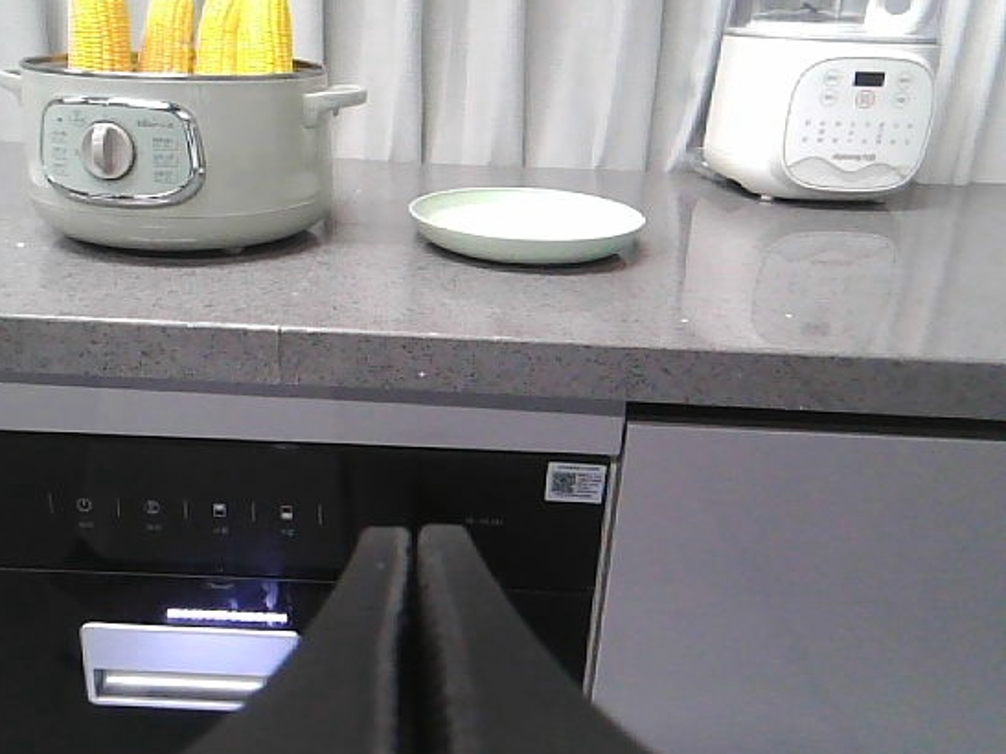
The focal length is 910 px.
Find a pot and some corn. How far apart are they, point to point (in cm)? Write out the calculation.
Pot: pixel (146, 160), depth: about 67.7 cm
Corn: pixel (100, 22), depth: about 76.6 cm
Offset in the image plane: about 14.9 cm
Depth offset = 76.6 - 67.7 = 8.9 cm
Total distance = sqrt(offset in the image plane^2 + depth offset^2) = sqrt(14.9^2 + 8.9^2) = 17.4 cm
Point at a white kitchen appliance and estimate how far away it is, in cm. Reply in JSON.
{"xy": [824, 92], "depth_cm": 94.9}
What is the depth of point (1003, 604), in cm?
66.5
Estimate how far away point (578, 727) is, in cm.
7.2
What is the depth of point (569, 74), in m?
1.168
